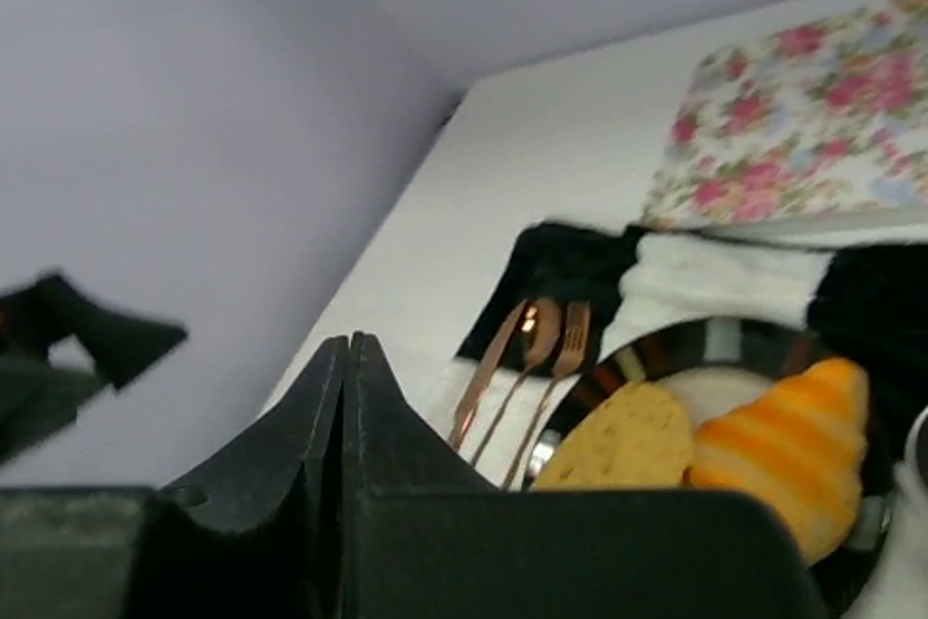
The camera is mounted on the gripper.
What's the camera's distance to the plate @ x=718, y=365? Give it in inches. Number only. 18.6
What's the camera's distance to the croissant? Give it in inches. Number only. 14.2
